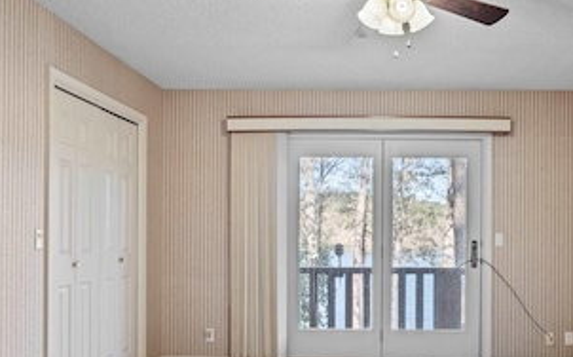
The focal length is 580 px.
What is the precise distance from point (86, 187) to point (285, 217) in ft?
5.63

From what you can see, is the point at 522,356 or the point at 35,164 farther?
the point at 522,356

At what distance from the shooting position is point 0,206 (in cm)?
331

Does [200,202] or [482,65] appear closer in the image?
[482,65]

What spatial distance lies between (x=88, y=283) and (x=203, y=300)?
126cm

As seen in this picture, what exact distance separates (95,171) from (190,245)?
4.05ft

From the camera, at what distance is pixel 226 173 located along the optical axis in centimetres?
542

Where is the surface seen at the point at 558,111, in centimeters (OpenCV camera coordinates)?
(244, -61, 505)

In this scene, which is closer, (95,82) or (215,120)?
(95,82)

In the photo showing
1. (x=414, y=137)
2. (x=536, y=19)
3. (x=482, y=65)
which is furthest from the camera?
(x=414, y=137)

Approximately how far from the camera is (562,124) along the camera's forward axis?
5039 mm

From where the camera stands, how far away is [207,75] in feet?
16.5

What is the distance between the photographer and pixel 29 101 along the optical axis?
3639 mm

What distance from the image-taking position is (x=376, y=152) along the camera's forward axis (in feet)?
17.4

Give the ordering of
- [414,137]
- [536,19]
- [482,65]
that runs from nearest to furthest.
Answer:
1. [536,19]
2. [482,65]
3. [414,137]

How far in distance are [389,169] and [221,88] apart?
1662 millimetres

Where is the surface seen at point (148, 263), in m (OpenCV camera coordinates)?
(-1.18, 0.76, 5.29)

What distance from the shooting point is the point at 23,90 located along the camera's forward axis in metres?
3.59

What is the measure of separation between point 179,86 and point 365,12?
2866 millimetres

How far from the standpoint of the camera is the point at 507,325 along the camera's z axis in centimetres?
488

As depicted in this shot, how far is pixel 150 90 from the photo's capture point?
535 cm

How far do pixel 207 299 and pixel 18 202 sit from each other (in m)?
2.21

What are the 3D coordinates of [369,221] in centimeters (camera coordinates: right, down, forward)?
(76, 39, 525)
